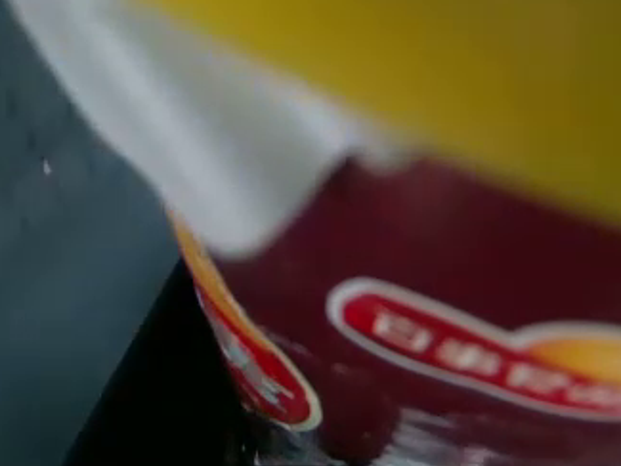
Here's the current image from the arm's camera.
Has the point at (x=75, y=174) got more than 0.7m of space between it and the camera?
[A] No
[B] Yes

[A]

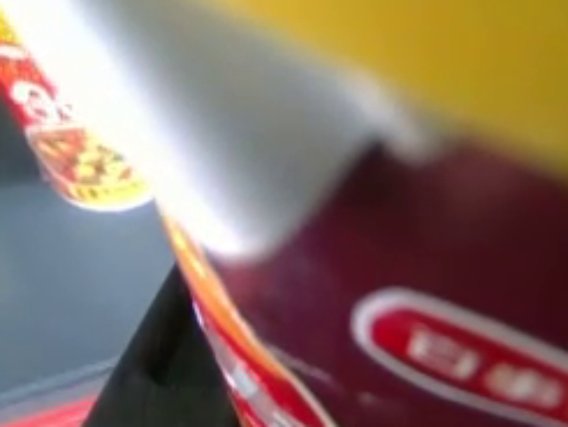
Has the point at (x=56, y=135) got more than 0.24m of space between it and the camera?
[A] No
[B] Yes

[B]

